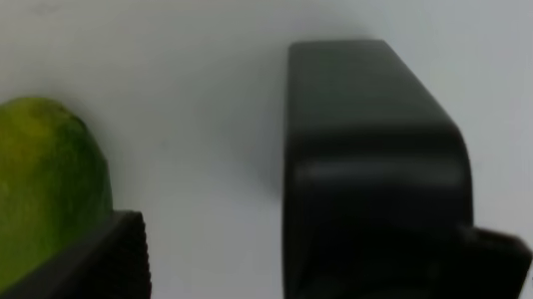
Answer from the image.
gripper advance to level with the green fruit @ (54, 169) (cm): 3
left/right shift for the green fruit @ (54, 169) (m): left by 0.07
